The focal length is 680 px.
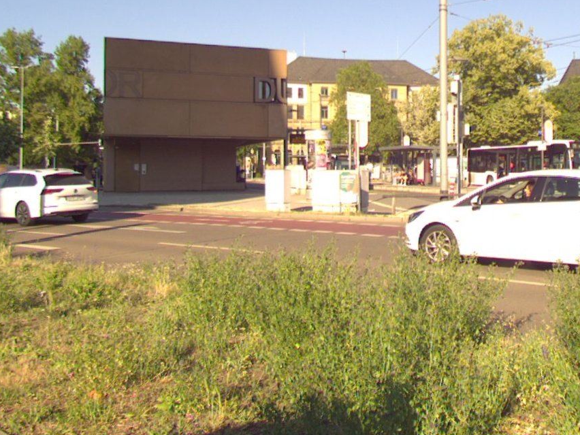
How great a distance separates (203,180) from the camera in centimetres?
3986

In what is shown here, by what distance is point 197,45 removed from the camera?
116ft

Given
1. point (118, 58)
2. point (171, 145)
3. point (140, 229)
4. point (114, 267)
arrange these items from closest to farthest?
point (114, 267) → point (140, 229) → point (118, 58) → point (171, 145)

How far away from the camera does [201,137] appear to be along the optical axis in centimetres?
3571

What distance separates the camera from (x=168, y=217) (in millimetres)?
21807

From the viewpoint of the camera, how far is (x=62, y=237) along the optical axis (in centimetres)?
1638

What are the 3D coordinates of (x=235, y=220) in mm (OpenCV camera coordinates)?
(-1458, 53, 19610)

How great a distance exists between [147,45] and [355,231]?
22.6 metres

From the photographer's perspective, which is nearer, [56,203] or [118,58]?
[56,203]

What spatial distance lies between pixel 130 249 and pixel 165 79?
905 inches

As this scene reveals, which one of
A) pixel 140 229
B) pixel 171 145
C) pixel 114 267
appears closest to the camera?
pixel 114 267

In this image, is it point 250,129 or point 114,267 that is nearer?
point 114,267

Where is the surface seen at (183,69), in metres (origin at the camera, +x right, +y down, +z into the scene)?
(-5.33, -7.36, 35.25)

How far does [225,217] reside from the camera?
21311 mm

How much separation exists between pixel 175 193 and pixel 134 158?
2883mm

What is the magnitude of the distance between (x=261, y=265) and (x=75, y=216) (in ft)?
29.0

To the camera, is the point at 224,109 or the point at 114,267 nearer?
the point at 114,267

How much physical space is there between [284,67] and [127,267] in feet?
87.8

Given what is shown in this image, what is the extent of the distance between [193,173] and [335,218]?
22.0m

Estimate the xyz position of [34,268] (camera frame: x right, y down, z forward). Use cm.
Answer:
(-355, 66, 1039)

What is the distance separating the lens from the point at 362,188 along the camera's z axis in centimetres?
2013

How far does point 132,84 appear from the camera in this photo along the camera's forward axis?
3472cm

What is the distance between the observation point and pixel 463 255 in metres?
10.1
